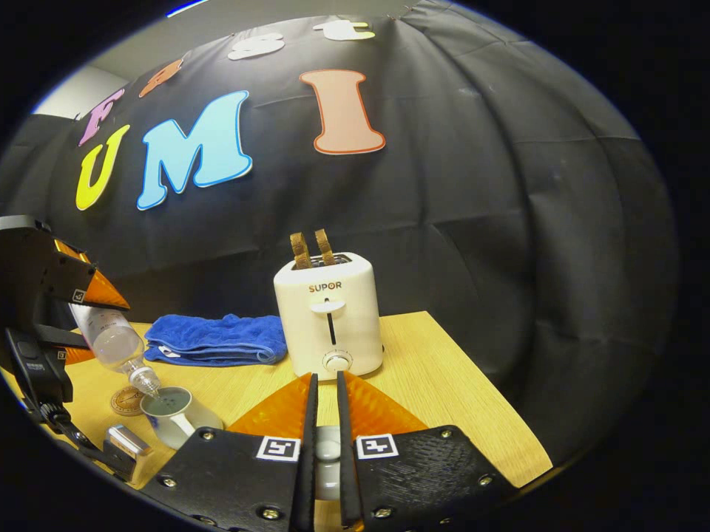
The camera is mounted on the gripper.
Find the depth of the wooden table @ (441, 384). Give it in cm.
It's roughly 24 centimeters from the lens.
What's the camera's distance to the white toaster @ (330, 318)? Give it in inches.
Around 10 inches.
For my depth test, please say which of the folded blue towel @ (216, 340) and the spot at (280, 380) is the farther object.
Probably the folded blue towel @ (216, 340).
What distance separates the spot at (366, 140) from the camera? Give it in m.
Maybe 0.45 meters.
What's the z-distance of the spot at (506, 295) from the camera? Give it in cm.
Roughly 48 centimeters from the viewpoint.
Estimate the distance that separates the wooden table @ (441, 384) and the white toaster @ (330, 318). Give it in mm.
roughly 167 millimeters
